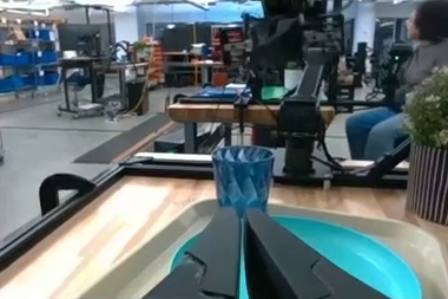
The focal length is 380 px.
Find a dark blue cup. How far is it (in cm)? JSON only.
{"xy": [248, 157], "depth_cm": 55.8}
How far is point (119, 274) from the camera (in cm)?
41.9
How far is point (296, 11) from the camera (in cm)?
56.5
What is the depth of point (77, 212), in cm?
62.4
